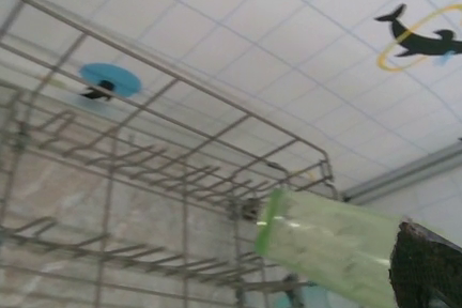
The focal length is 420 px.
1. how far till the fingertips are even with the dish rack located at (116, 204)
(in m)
About 0.328m.
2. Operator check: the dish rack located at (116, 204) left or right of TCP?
Left.
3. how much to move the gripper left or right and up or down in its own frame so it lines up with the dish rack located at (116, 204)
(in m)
Left 0.090m / down 0.271m.
